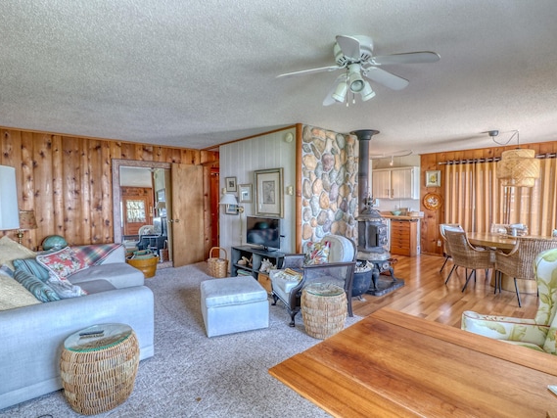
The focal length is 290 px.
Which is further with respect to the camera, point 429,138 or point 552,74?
point 429,138

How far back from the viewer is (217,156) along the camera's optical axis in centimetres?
644

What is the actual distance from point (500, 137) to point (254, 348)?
5.30m

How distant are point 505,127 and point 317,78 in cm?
342

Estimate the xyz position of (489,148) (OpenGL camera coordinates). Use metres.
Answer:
(4.32, 1.24, -5.86)

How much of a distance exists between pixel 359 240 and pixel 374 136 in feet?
5.85

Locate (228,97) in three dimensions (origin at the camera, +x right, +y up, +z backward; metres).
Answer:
(-0.51, 1.14, -2.98)

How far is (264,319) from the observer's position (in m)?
3.01

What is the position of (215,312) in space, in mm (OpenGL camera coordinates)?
(-603, -1002, -2829)

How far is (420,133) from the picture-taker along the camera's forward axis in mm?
4610

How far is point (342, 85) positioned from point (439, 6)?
0.67 m

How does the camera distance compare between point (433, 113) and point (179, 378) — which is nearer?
point (179, 378)

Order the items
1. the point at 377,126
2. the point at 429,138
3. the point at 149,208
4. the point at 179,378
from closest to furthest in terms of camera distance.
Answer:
the point at 179,378, the point at 377,126, the point at 429,138, the point at 149,208

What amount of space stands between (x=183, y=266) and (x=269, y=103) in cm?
399

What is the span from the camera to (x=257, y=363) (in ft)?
7.81

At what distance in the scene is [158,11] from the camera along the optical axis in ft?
5.29

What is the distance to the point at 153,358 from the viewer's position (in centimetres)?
249

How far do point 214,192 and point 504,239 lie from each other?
5389 millimetres

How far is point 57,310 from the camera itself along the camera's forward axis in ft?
6.72

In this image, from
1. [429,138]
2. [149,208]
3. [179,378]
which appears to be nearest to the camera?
[179,378]

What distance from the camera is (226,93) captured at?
2874 mm

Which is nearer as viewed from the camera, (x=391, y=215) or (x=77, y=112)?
(x=77, y=112)

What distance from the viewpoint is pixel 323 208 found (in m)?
4.51
